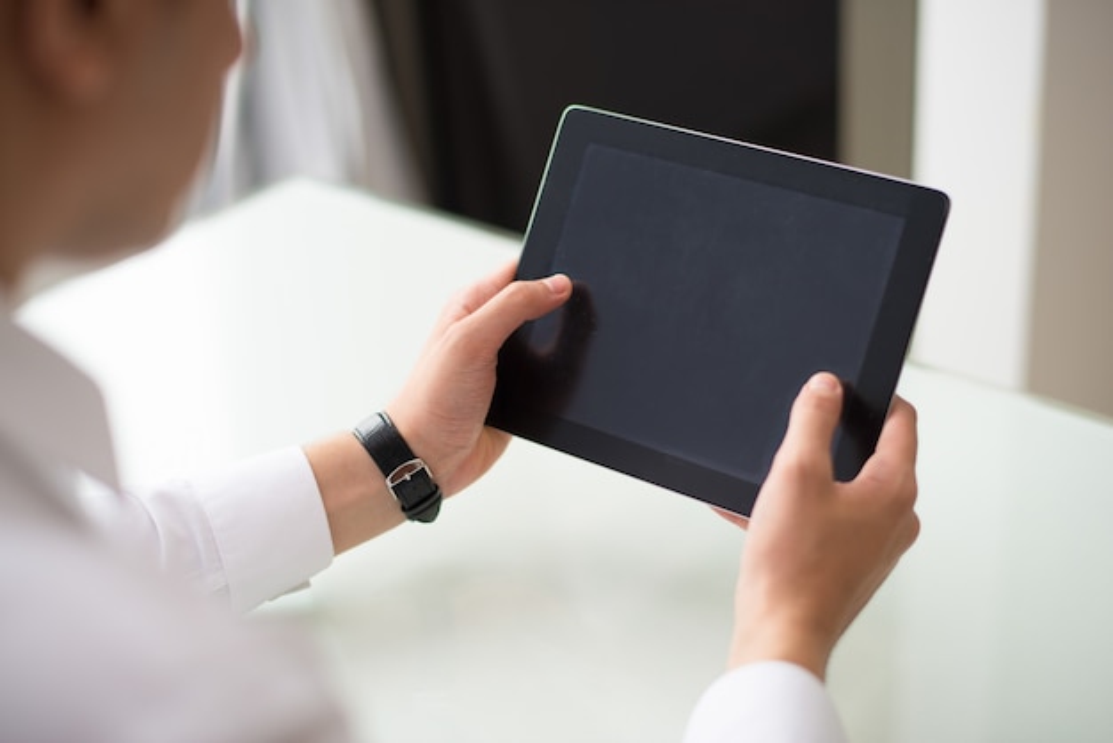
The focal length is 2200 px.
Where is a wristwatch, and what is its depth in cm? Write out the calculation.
Location: (400, 468)
Endpoints: (367, 418), (434, 519)
Apparent span = √((434 - 367)² + (519 - 418)²) = 121 px
Actual span ≈ 7.1 cm
Distance from the camera = focal length · actual span / apparent span = 2200 · 7.1 / 121 = 129.1 cm
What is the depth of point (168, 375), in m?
1.48
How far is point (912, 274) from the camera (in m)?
1.13
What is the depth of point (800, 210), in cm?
117.0
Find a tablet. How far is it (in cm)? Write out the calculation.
Location: (710, 303)
Endpoints: (500, 352), (934, 256)
Apparent span = √((934 - 500)² + (352 - 256)²) = 444 px
Actual span ≈ 24.1 cm
Distance from the camera = focal length · actual span / apparent span = 2200 · 24.1 / 444 = 119.4 cm
